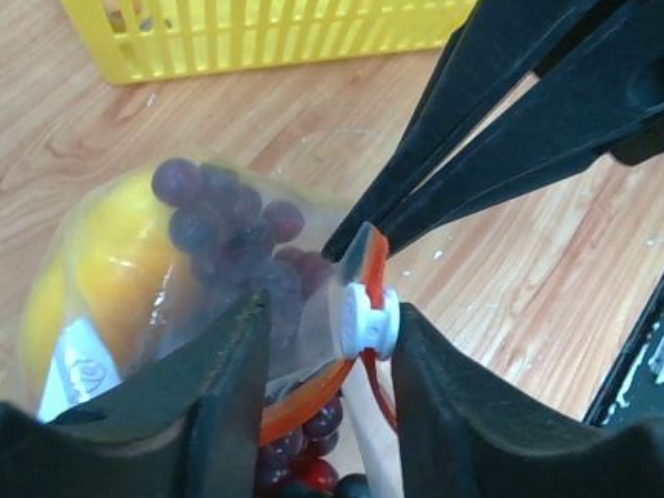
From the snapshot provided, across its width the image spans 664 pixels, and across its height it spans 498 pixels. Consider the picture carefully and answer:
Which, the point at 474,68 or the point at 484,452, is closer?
the point at 484,452

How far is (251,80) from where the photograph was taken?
1.357 ft

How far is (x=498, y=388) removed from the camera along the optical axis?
0.09m

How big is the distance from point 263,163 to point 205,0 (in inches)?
4.48

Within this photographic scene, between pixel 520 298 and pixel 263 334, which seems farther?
pixel 520 298

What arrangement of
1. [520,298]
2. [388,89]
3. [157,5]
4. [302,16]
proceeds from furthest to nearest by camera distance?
[388,89], [520,298], [302,16], [157,5]

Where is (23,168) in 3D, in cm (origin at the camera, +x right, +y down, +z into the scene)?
(-19.0, -5.0, 36.7)

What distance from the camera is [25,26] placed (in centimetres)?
39.6

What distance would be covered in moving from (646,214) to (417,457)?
0.41 meters

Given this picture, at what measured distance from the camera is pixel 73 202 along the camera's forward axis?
36.6cm

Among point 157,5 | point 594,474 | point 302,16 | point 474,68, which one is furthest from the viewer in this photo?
point 302,16

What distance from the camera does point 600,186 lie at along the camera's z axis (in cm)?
44.0

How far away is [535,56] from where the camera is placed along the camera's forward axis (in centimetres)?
10.9

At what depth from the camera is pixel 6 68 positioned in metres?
0.38

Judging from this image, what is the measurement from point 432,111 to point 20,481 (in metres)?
0.10

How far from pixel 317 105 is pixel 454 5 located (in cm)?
11.1

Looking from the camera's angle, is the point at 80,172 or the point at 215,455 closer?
the point at 215,455

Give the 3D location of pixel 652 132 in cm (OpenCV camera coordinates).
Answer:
(7.8, -2.8, 14.5)

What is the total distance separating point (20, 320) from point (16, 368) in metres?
0.03

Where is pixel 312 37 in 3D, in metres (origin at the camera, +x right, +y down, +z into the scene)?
(-0.012, -0.137, 0.384)

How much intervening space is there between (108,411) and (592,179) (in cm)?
43.3

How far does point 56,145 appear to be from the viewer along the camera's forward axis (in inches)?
14.76

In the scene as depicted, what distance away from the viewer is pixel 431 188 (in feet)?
0.41
